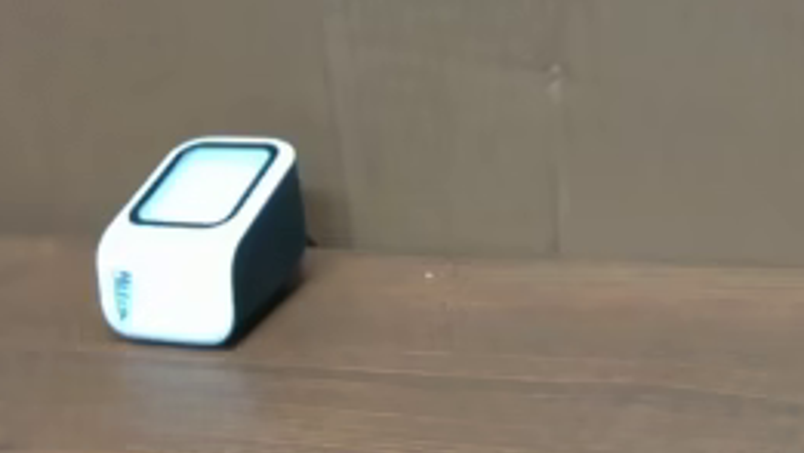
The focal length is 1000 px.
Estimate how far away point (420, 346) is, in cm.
55.6
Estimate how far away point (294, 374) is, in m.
0.54
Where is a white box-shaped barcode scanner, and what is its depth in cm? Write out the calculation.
Location: (201, 248)
Edge pixels: (100, 240), (306, 240)
Span in pixels = 306 - 100 = 206 px
True span: about 12.0 cm
Distance = focal length * true span / span in pixels = 1000 * 12.0 / 206 = 58.3 cm
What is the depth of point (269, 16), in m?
0.64
